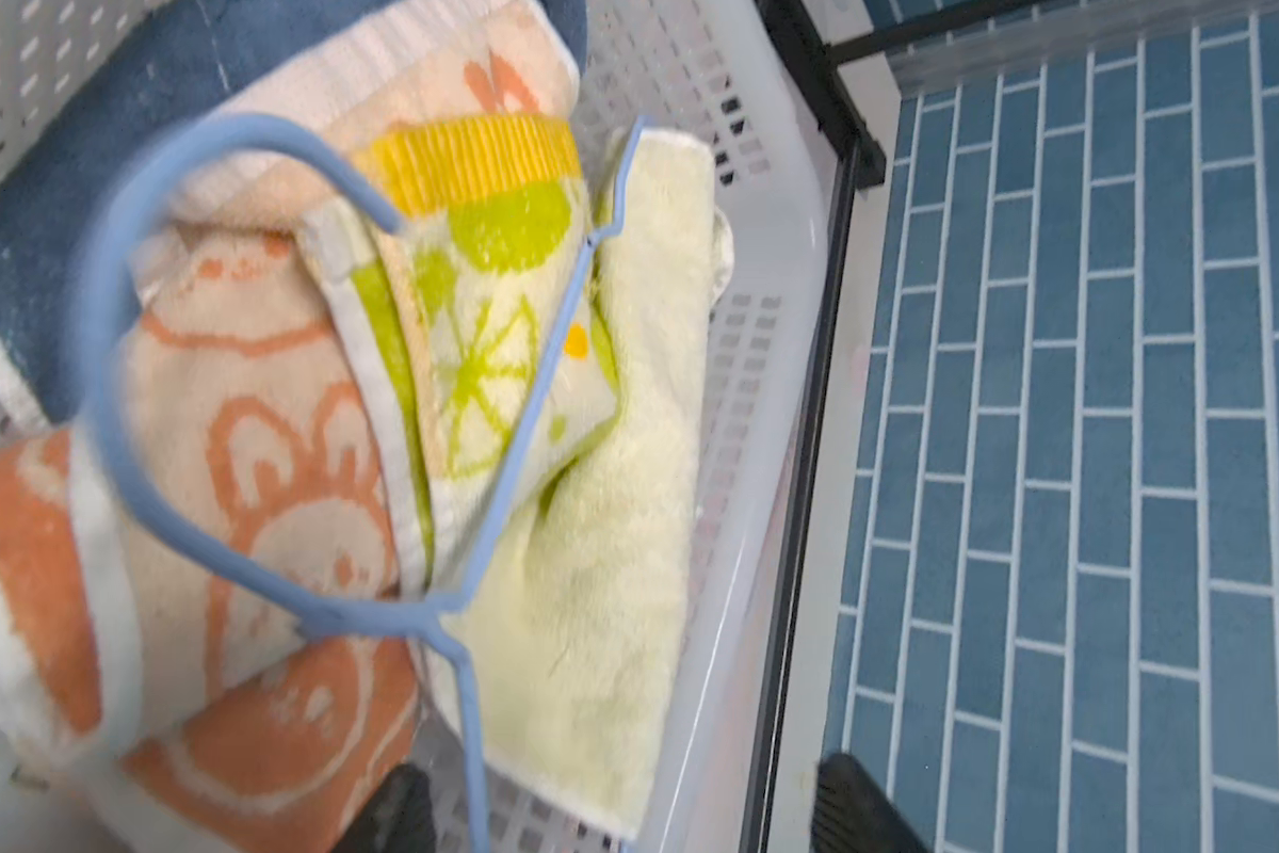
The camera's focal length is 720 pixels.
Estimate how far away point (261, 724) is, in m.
0.172
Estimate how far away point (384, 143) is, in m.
0.179
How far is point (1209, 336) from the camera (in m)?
0.586
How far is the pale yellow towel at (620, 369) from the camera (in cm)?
24.6
